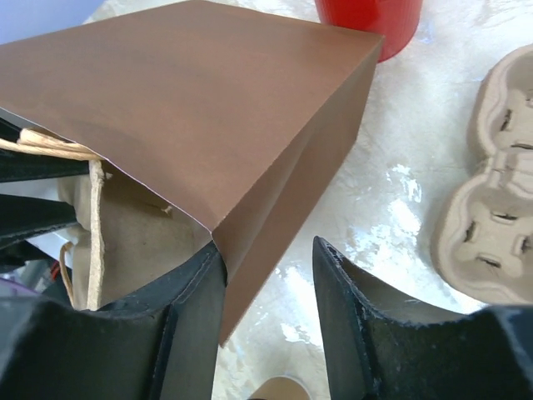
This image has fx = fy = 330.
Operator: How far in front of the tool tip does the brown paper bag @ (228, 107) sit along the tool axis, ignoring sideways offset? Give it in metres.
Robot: 0.064 metres or so.
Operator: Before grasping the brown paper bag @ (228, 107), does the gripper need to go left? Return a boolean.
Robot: true
